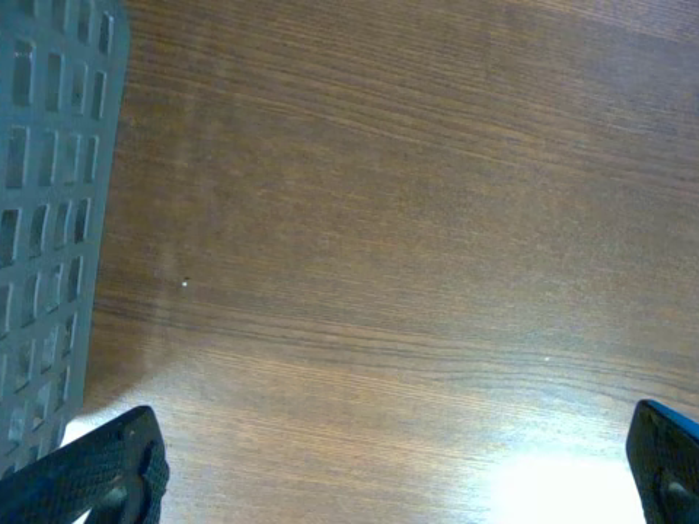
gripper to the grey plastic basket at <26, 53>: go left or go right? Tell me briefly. Left for the grey plastic basket.
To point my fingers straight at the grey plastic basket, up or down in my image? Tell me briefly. Up.
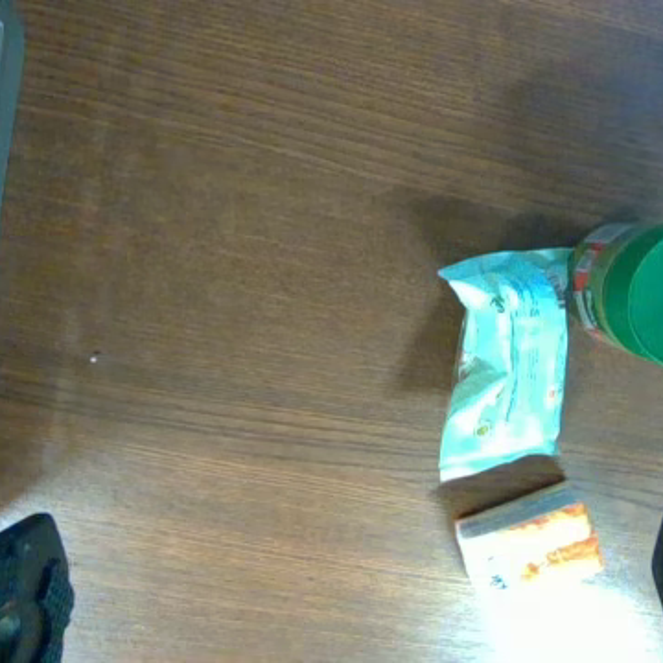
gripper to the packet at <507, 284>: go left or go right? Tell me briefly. Right for the packet at <507, 284>.
